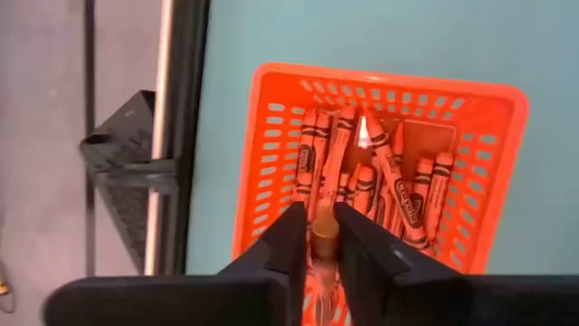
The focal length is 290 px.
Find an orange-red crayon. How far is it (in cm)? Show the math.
Pixel: (441, 171)
Edge pixels: (427, 236), (445, 153)
Size in the image = sqrt((445 - 427)^2 + (236 - 153)^2) = 85 px
True size: about 4.2 cm
Distance = focal length * true size / size in the image = 290 * 4.2 / 85 = 14.3 cm
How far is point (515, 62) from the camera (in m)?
0.146
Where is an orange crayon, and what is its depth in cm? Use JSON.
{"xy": [363, 195], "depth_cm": 15.7}
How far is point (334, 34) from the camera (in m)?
0.176
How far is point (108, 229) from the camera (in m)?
1.440
